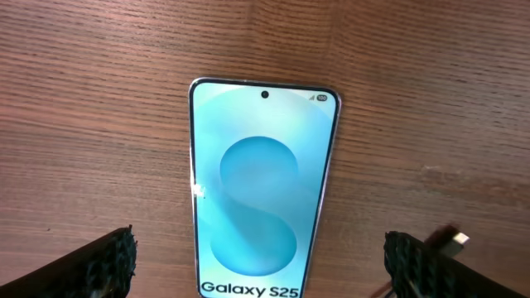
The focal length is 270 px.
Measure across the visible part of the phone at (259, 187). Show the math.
Real size ≈ 7.2 cm
Edges: (191, 187), (325, 187)
Size in pixels = 325 - 191 = 134 px
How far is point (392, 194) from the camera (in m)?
0.152
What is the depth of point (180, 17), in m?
0.118
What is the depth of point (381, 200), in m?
0.154
